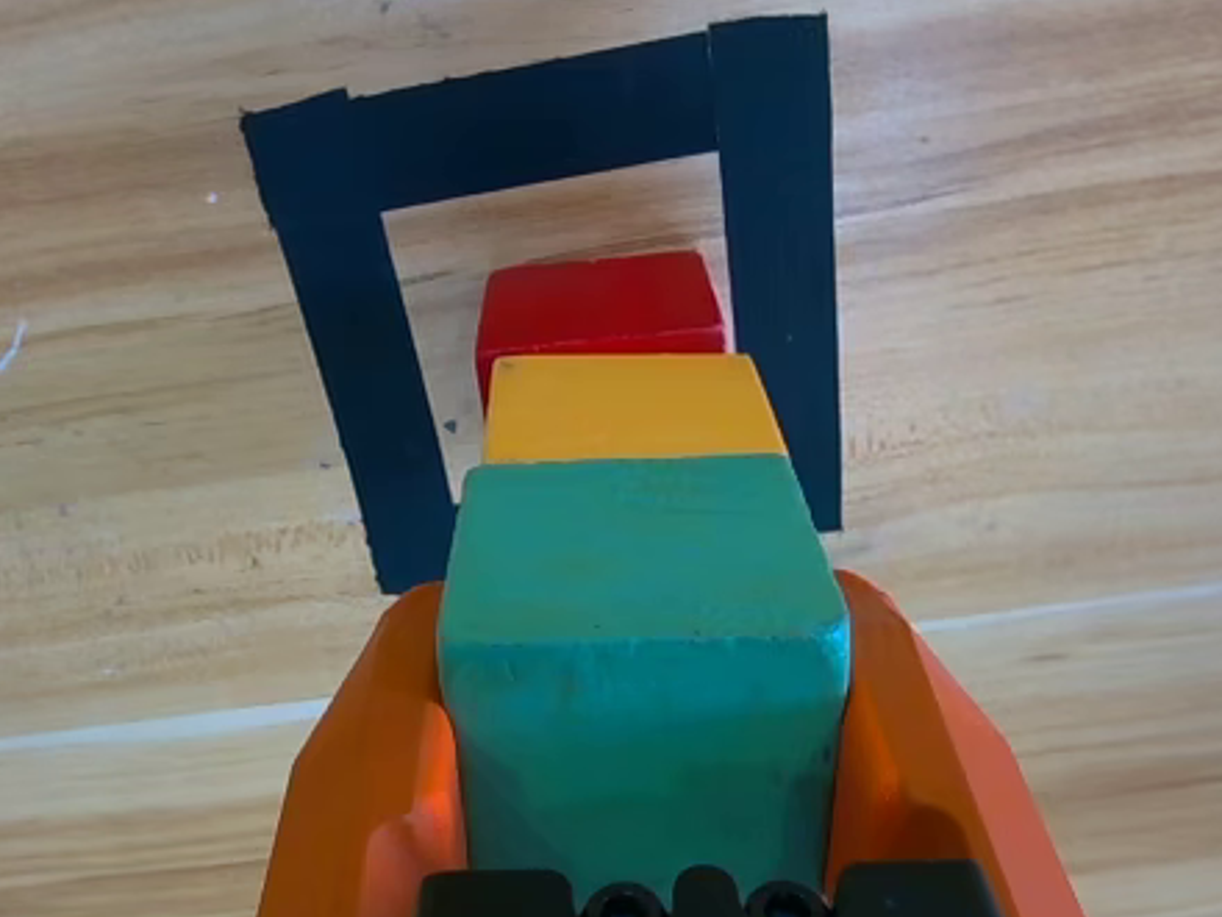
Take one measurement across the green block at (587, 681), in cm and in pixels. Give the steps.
Physical size ≈ 4.1 cm
Endpoints: (443, 687), (848, 671)
Size in pixels = √((848 - 443)² + (687 - 671)²) = 405 px
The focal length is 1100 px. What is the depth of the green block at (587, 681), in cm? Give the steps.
Distance from the camera = focal length × physical size / size in pixels = 1100 × 4.1 / 405 = 11.1 cm
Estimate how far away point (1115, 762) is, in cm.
27.1
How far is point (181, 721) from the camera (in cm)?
26.5
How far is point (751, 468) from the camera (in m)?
0.131
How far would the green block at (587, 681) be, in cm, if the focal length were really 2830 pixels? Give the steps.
Distance from the camera = focal length × physical size / size in pixels = 2830 × 4.1 / 405 = 28.6 cm
